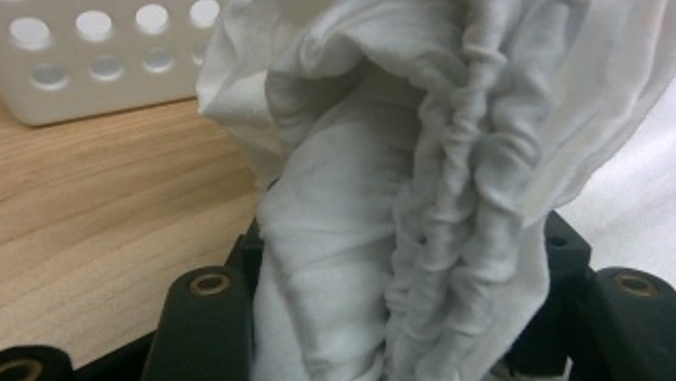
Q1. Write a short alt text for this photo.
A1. A robot gripper with black jaws holds a bunched white cloth above a wooden surface, near a white basket with round holes.

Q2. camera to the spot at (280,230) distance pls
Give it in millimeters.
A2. 84 mm

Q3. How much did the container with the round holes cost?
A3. The photo doesn't show its price, so I can't tell.

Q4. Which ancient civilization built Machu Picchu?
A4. The Inca built Machu Picchu.

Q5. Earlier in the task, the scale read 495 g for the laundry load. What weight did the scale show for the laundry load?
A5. It showed 495 g.

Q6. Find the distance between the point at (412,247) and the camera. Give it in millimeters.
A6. 76 mm

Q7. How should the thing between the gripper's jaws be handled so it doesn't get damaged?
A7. Hold it firmly but gently, and avoid pulling hard so the material doesn't stretch or tear.

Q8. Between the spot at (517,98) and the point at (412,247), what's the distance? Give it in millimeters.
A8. 29 mm

